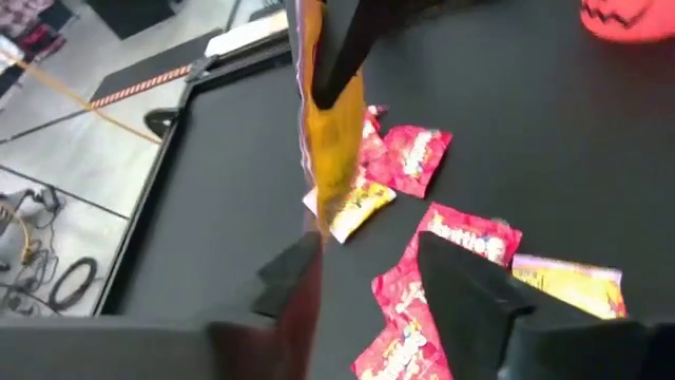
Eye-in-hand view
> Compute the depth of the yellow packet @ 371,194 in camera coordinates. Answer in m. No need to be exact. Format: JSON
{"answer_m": 0.36}
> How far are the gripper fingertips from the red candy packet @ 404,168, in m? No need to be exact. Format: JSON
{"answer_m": 0.26}
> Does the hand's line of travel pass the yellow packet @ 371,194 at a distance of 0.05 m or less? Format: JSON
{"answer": false}
